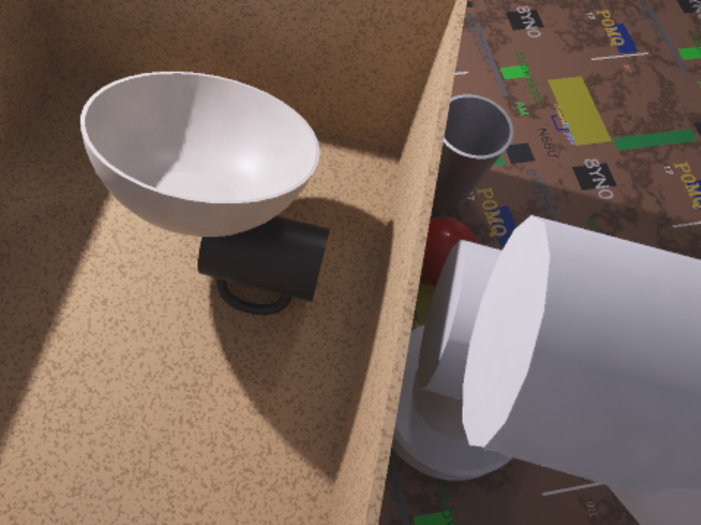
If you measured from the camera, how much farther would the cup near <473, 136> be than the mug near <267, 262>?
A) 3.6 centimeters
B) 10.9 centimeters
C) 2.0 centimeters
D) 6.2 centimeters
B
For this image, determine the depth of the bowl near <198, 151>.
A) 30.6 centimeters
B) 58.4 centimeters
B
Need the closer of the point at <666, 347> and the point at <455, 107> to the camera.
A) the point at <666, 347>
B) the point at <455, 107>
A
